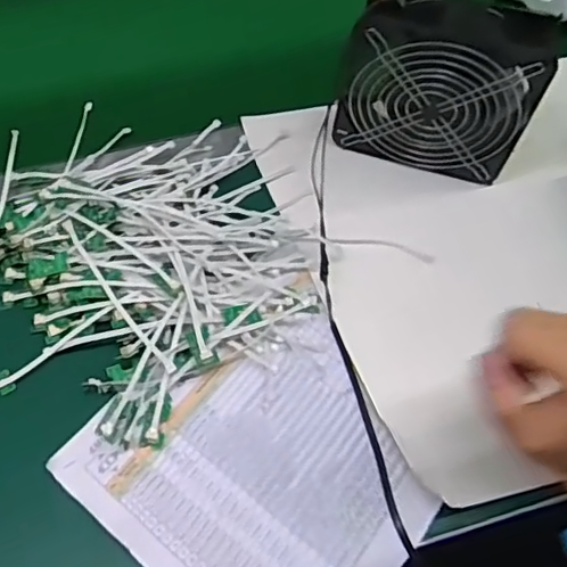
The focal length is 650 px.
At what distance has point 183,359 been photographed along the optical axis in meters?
0.480

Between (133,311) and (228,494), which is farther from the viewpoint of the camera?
(133,311)

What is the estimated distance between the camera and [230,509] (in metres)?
0.432

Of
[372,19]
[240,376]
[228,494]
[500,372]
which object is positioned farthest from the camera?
[372,19]

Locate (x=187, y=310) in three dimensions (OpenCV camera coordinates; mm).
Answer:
(-74, 19, 485)

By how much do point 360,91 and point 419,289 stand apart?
204mm

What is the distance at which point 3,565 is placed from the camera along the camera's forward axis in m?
0.485

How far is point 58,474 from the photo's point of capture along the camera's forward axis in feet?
1.390

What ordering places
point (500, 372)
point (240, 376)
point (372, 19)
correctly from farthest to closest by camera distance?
point (372, 19) > point (240, 376) > point (500, 372)

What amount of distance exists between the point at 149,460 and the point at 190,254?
6.12 inches

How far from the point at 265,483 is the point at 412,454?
0.904ft

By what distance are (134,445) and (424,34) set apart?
15.62 inches

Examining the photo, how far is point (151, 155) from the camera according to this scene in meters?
0.572

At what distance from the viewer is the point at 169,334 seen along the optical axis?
48.0cm

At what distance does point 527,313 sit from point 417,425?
0.965 ft

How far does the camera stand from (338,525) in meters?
0.434

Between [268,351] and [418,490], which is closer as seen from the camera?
[418,490]

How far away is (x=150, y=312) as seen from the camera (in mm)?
492

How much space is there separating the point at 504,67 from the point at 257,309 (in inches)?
10.68

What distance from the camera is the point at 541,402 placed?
0.387m

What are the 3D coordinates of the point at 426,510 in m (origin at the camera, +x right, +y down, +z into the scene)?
(0.084, 0.138, 0.438)

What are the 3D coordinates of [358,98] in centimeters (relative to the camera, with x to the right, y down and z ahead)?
(6.2, -16.3, 57.0)

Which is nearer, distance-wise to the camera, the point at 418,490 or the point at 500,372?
the point at 500,372
